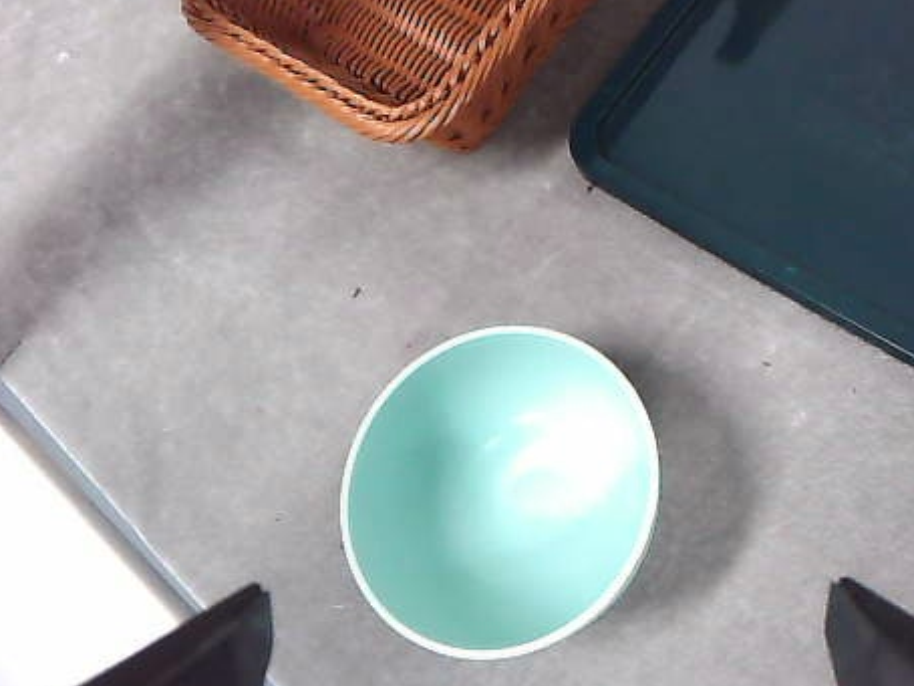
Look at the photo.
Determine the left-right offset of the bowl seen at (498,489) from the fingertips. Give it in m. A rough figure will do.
0.02 to the left
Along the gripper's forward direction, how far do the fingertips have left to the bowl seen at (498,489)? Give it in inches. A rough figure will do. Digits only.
9
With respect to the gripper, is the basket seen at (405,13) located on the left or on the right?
left
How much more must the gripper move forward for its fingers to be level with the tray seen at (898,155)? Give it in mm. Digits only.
271
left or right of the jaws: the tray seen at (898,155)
right
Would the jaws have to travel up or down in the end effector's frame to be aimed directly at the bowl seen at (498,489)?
down
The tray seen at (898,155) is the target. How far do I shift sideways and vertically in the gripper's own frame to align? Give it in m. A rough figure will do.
0.14 to the right; 0.03 up
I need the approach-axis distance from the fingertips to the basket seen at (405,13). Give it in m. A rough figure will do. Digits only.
0.41
